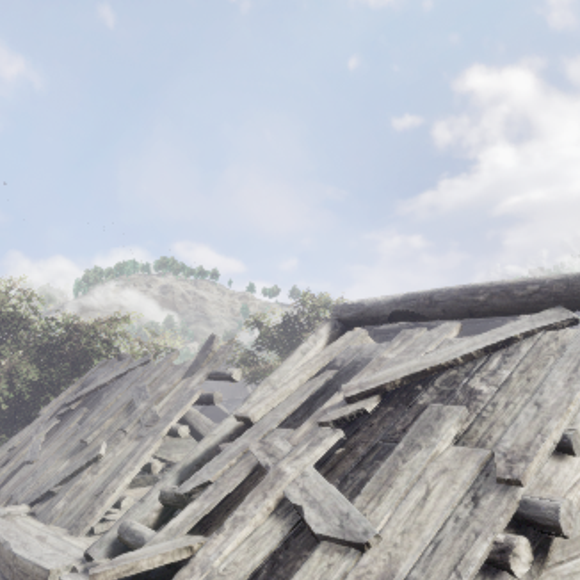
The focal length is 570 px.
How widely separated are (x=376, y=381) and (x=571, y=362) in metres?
1.90

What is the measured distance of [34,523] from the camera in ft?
31.6

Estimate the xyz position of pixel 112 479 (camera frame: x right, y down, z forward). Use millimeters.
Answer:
(-3023, 3178, 9600)

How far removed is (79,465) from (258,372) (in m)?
18.2

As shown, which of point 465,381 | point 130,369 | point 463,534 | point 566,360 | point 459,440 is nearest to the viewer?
point 463,534

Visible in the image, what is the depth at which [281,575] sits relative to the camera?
178 inches

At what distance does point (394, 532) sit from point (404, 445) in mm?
964

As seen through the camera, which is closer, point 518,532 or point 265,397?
point 518,532

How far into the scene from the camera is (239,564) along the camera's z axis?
4801mm

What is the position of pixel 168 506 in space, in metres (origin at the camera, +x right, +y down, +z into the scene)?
(-1.45, 2.48, 6.70)

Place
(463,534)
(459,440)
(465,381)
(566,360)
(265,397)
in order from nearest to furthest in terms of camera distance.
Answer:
(463,534) → (459,440) → (566,360) → (465,381) → (265,397)

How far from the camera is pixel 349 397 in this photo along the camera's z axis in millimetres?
6408

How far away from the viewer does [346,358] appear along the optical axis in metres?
8.05

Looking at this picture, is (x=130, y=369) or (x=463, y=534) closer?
(x=463, y=534)

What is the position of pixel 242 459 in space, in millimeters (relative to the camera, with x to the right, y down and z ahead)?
(-569, 1876, 6501)

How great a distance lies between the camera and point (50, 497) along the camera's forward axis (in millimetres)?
10473

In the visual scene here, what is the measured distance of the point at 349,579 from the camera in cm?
417

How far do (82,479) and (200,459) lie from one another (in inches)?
147

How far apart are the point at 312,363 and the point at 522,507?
166 inches

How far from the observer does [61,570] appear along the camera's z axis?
21.8 feet

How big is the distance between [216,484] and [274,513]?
3.73ft

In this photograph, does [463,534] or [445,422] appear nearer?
[463,534]

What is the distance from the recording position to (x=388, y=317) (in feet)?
29.5
